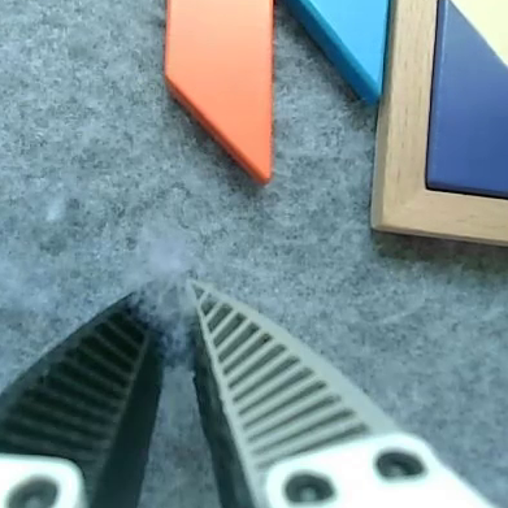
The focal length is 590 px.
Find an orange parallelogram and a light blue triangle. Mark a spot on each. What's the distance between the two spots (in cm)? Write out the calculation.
Orange parallelogram: pixel (221, 30), depth ≈ 13.6 cm
Light blue triangle: pixel (341, 3), depth ≈ 13.9 cm
Offset in the image plane ≈ 2.9 cm
Depth offset = 13.9 - 13.6 = 0.3 cm
Total distance = √(offset in the image plane² + depth offset²) = √(2.9² + 0.3²) = 2.9 cm
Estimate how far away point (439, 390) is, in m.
0.136
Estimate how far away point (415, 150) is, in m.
0.134
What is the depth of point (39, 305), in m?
0.134
